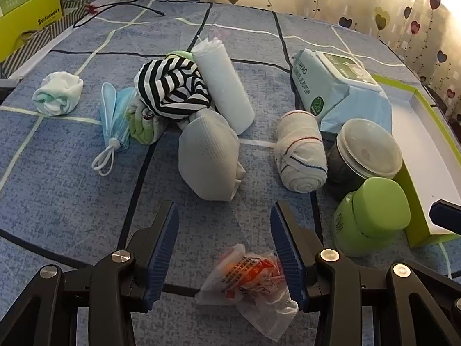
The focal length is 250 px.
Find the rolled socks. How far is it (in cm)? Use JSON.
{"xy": [209, 155], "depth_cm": 20.0}
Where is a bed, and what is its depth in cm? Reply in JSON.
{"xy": [59, 179], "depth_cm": 21.0}
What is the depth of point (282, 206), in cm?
11.1
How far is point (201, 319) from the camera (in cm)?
14.7
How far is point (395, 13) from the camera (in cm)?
56.1
